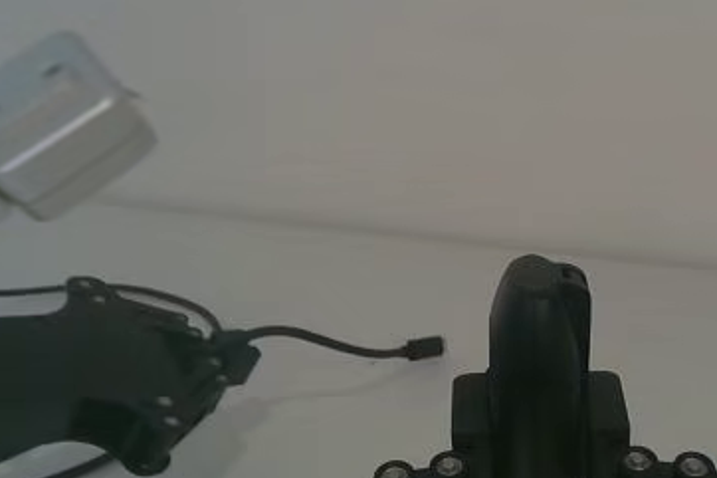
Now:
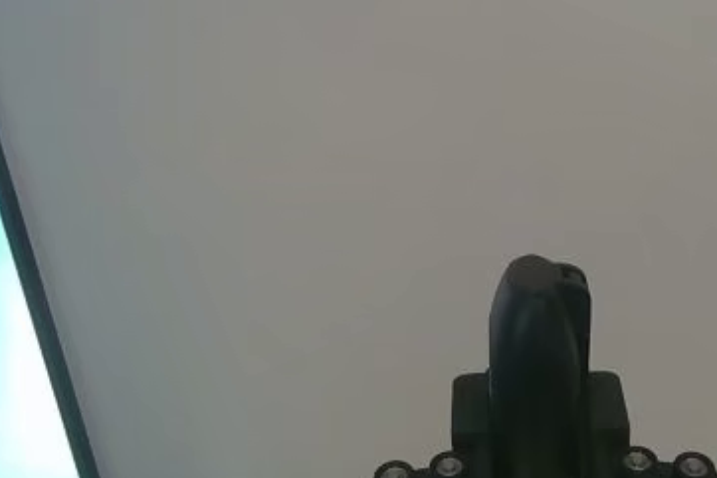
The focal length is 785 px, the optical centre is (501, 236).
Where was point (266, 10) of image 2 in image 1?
out of view
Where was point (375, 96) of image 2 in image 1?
out of view
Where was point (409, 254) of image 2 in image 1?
out of view
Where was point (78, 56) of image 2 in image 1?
out of view
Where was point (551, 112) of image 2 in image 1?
out of view
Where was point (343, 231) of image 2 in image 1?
out of view
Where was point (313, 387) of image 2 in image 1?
out of view
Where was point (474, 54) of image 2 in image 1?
out of view
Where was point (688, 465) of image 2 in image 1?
on the gripper
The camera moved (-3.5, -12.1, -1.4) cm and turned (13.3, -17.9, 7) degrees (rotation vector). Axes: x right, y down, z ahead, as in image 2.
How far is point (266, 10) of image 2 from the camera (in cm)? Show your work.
In image 1: out of view, so can't triangulate
Depth by eye: about 62.9 cm
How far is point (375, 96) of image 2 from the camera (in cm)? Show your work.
In image 1: out of view, so can't triangulate
Depth by eye: about 61.1 cm
